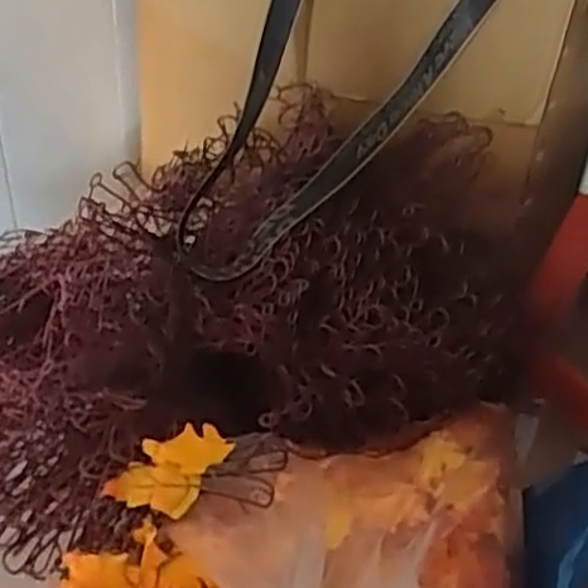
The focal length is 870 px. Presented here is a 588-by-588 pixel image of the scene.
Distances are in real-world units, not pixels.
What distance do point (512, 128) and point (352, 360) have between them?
0.366 m

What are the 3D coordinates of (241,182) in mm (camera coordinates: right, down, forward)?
(-72, -153, 1182)

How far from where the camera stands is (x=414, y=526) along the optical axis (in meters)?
0.877

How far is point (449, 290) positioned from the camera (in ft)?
3.584

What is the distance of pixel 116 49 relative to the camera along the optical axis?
1.338 metres

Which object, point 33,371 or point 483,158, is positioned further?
point 483,158

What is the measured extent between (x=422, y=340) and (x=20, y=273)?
59.0 cm

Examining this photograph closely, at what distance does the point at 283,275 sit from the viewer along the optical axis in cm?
102.9

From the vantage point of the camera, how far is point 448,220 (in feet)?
3.507

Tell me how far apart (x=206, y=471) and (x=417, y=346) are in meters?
0.269

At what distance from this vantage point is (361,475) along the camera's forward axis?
97.6cm

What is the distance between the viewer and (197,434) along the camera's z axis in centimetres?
98.0

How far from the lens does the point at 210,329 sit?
102.9 centimetres

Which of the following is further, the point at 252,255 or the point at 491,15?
the point at 252,255

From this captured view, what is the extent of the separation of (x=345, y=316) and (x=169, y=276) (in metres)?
0.231

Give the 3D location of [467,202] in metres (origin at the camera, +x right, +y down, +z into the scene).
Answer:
(0.220, -0.116, 1.093)

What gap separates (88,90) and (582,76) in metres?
0.766

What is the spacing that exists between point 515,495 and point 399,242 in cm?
32.5

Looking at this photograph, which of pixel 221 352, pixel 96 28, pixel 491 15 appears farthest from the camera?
pixel 96 28

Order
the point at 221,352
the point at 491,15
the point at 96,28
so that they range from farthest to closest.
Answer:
the point at 96,28, the point at 221,352, the point at 491,15

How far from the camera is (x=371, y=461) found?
0.978 metres

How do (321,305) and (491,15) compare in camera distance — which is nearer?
(491,15)

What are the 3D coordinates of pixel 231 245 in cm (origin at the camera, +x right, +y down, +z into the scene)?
(-8.2, -6.4, 113.6)
